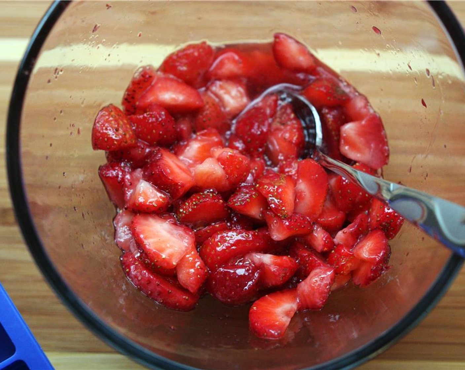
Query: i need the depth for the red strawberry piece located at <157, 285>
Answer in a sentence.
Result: The estimated depth of the red strawberry piece located at <157, 285> from the camera is 31.4 cm.
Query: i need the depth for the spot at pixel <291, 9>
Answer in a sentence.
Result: The estimated depth of the spot at pixel <291, 9> from the camera is 36.0 cm.
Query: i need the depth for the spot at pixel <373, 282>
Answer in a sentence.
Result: The estimated depth of the spot at pixel <373, 282> from the camera is 31.9 cm.
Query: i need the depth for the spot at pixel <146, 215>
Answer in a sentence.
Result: The estimated depth of the spot at pixel <146, 215> from the camera is 32.5 cm.
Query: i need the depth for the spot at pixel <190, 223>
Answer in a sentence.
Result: The estimated depth of the spot at pixel <190, 223> from the camera is 32.8 cm.
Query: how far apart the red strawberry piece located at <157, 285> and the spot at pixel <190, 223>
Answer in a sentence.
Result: The red strawberry piece located at <157, 285> and the spot at pixel <190, 223> are 3.0 cm apart.
